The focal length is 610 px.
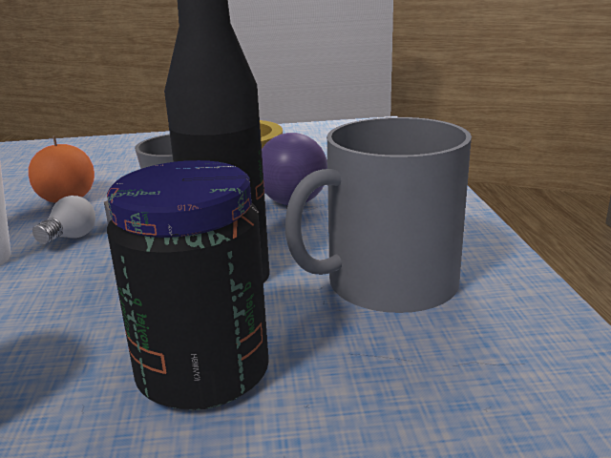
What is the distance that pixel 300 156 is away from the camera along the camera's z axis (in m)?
0.532

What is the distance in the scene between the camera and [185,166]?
12.61 inches

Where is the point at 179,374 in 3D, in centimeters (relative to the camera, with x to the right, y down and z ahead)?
(-6.3, 7.2, 30.2)

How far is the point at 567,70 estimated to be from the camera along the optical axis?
7.897 feet

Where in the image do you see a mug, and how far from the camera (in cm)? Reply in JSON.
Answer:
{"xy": [389, 212], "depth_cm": 36.9}

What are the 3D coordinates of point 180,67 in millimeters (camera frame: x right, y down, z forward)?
(-76, -98, 370)

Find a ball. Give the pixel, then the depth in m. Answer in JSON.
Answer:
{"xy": [290, 164], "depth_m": 0.530}

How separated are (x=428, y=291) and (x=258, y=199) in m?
0.127

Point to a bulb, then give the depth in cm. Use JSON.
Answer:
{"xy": [66, 220], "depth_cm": 49.7}

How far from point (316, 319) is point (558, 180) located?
2447 mm

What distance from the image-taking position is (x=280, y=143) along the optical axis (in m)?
0.538

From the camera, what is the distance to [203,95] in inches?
14.44

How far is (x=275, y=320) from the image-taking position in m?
0.394

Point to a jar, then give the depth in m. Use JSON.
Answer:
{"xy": [189, 281], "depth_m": 0.280}

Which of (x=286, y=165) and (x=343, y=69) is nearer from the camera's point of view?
(x=286, y=165)

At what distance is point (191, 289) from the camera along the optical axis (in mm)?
282

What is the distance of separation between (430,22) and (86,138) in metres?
2.043

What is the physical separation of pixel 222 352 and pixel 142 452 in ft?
0.198

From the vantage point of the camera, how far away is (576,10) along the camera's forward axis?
2.316 meters

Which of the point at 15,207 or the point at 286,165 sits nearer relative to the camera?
the point at 286,165

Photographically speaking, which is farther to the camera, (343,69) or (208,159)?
(343,69)
